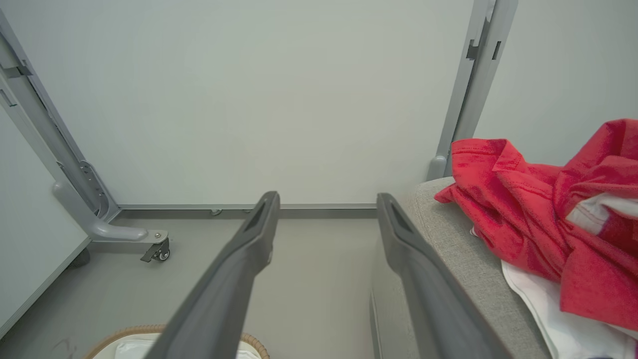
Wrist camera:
(1) What depth does the camera see the spot at pixel [184, 232] at? In millimetres, please. Number only.
Solution: 749
(2) What depth does the camera see the spot at pixel [296, 300] at? In millimetres, please. Number only.
Solution: 560
(3) What depth does the camera see the spot at pixel [586, 48] at? In millimetres, please. Number only.
Solution: 465
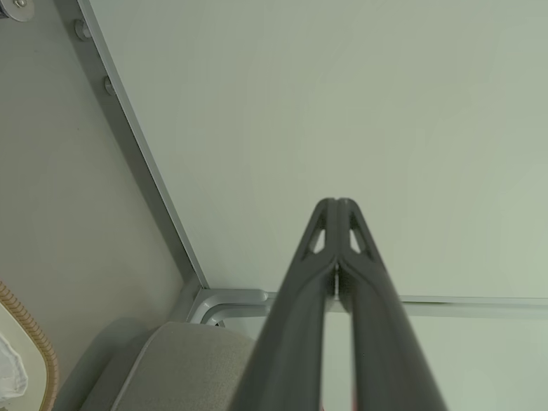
(4) What depth does the camera see the spot at pixel [61, 194] at? In millimetres, please. Number only.
Solution: 620
(5) What depth does the camera see the spot at pixel [547, 295] at? In millimetres, please. Number only.
Solution: 725
(6) What depth does the camera see the spot at pixel [449, 152] at? In millimetres, please. Number only.
Solution: 564
